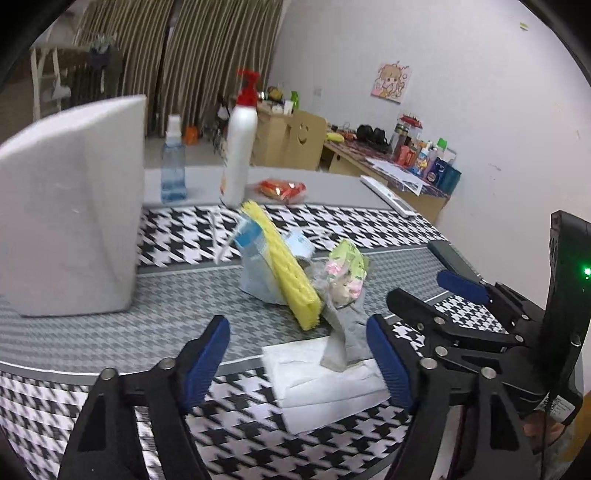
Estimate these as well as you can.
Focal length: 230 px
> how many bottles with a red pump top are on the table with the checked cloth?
just one
> Kindly provide the distance between the white folded cloth seen at (x=321, y=380) and point (x=235, y=220). Give it in cm. Leave out the unit.
23.1
> So how far is the grey cloth seen at (x=347, y=332) from point (x=206, y=145), in cm? Leave out the unit.
327.7
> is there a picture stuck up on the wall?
yes, there's a small cartoon picture on the wall.
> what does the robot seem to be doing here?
it looks like it's tidying up or sorting the bits of clutter on the table.
